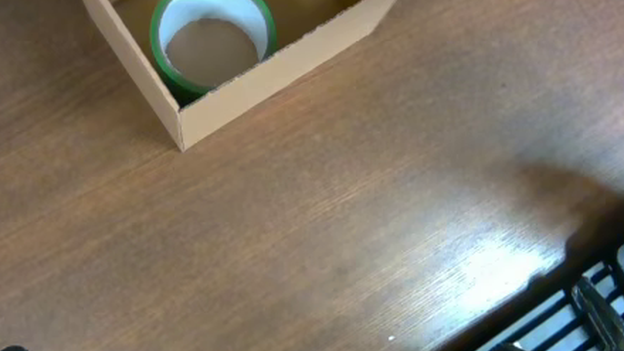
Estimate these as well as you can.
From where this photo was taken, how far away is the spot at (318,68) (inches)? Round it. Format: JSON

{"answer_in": 16}

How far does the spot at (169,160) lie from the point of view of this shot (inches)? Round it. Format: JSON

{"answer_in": 14}

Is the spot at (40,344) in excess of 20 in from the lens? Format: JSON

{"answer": false}

